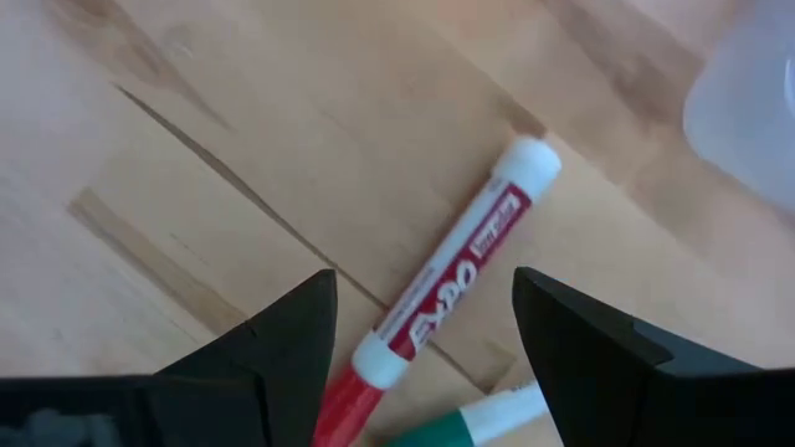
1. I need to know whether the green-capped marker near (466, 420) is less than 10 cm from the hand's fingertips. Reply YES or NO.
YES
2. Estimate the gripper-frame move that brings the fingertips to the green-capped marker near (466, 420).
1.3 cm right / 5.3 cm down / 0.5 cm forward
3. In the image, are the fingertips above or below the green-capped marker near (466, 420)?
above
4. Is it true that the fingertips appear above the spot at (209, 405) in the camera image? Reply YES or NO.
YES
